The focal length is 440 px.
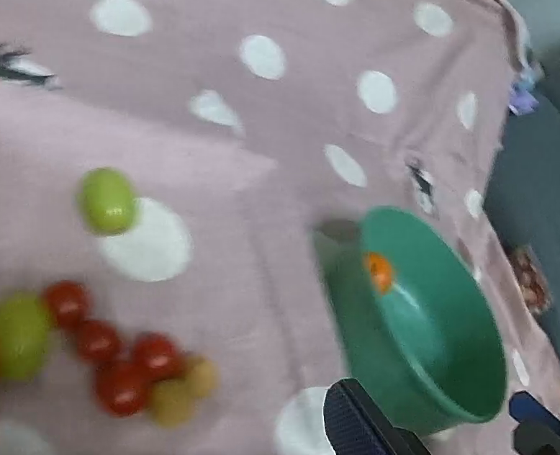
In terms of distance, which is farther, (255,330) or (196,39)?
(196,39)

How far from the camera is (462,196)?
773mm

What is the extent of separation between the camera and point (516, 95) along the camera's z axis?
88.0cm

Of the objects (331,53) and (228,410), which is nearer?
(228,410)

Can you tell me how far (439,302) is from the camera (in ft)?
1.471

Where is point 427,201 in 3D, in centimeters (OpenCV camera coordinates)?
(23.9, -4.4, 68.5)

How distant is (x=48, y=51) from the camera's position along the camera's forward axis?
36.0 centimetres

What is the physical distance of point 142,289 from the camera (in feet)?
0.905

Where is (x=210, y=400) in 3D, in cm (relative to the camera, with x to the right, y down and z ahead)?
(-3.9, 10.6, 25.5)

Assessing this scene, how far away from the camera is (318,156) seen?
0.538m

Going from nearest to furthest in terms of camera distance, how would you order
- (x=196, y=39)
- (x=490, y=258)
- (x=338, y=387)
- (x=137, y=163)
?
(x=338, y=387)
(x=137, y=163)
(x=196, y=39)
(x=490, y=258)

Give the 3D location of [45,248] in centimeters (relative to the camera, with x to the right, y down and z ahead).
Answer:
(-14.4, 1.2, 24.6)

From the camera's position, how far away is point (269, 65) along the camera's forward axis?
0.585 m

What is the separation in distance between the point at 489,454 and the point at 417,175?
0.424m

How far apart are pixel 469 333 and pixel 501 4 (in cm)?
64.0

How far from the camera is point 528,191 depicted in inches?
32.00

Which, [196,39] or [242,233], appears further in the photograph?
[196,39]

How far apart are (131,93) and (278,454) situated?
0.335 m

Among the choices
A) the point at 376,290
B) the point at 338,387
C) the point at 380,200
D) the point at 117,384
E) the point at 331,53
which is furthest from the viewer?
the point at 331,53

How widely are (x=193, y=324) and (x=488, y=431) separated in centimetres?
39.5

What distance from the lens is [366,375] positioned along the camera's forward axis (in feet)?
0.986

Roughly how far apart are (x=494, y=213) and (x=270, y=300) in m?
0.669

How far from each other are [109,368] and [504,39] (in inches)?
33.53
